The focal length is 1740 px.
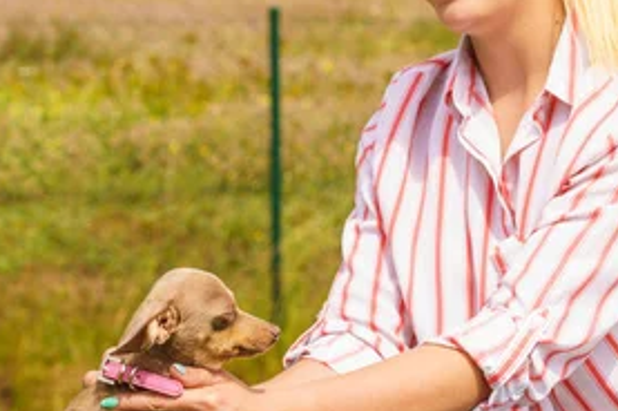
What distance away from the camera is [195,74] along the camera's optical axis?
1263 centimetres

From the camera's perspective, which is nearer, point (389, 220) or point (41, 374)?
point (389, 220)

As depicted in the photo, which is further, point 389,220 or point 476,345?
point 389,220

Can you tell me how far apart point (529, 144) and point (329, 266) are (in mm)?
5319

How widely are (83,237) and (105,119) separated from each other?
1041mm

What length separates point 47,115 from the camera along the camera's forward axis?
10899 millimetres

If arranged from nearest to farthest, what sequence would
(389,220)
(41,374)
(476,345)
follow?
(476,345) < (389,220) < (41,374)

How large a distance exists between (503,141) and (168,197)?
6.85 metres

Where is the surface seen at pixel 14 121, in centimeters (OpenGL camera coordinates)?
(-180, 51, -1082)

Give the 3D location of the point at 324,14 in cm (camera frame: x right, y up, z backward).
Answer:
(15, 181, -1665)

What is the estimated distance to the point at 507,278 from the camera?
299cm

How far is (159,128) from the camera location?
10558 millimetres

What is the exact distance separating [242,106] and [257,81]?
107cm

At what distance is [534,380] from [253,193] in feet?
22.7

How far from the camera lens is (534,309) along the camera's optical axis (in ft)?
9.65

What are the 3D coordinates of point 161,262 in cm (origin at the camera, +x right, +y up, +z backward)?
(-77, -30, -920)

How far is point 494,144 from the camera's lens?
3.25 m

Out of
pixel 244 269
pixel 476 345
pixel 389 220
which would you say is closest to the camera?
pixel 476 345

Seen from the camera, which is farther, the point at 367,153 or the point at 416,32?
the point at 416,32

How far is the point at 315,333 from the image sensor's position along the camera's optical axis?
11.1 ft

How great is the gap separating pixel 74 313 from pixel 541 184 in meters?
5.13

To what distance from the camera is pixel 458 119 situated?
3.35 metres

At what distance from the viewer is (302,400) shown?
2.86m
